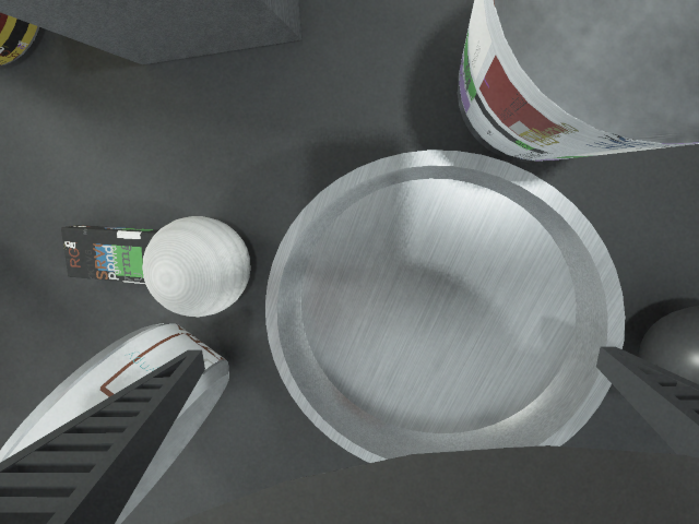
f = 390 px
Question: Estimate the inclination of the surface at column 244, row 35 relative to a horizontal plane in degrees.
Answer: Approximately 90 degrees.

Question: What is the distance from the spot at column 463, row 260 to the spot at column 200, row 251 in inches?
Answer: Approximately 3.8 in.

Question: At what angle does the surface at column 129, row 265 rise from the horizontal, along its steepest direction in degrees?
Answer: Approximately 0 degrees.

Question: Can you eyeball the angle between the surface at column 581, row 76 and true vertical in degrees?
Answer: Approximately 0 degrees.

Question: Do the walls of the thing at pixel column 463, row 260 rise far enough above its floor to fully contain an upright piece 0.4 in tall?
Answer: Yes.

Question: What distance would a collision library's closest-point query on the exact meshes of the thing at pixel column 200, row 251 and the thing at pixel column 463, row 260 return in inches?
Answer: Approximately 0.4 in.

